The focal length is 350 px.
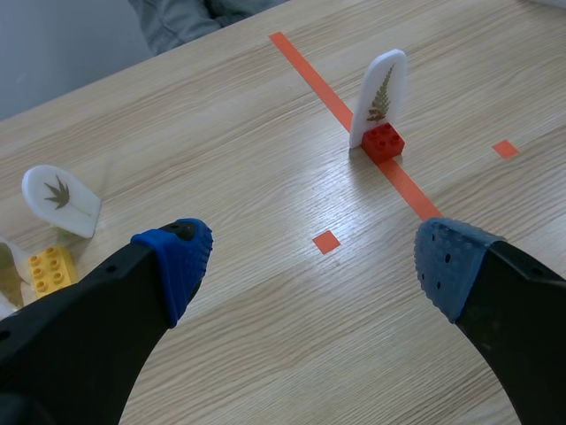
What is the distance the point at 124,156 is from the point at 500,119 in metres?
0.45

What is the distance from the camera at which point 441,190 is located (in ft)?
1.15

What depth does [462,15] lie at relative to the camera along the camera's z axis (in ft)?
1.57

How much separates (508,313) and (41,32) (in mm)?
1107

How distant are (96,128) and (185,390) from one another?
0.36 m

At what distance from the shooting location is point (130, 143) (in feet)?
1.44

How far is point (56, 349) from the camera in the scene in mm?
66

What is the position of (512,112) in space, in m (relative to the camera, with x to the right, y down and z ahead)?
(0.256, -0.120, 0.387)

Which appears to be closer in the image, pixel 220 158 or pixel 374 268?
pixel 374 268

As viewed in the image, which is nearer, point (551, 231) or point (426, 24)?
point (551, 231)

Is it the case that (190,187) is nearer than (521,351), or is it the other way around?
(521,351)

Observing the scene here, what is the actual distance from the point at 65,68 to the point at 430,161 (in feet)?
3.22

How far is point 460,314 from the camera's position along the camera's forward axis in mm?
98

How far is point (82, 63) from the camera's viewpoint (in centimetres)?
91.8

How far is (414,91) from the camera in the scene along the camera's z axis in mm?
422

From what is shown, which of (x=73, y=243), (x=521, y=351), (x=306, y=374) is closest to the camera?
(x=521, y=351)

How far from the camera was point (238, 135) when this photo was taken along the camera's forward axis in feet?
1.39

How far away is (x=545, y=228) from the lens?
319 millimetres

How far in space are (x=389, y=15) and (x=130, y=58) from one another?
73.6cm

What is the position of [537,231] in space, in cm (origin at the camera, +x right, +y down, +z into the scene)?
(23.4, 1.1, 31.9)

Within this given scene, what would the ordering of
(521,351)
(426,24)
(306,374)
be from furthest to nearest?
(426,24) → (306,374) → (521,351)

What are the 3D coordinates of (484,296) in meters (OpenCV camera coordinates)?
(0.051, 0.020, 0.089)

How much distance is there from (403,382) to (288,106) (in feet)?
1.08
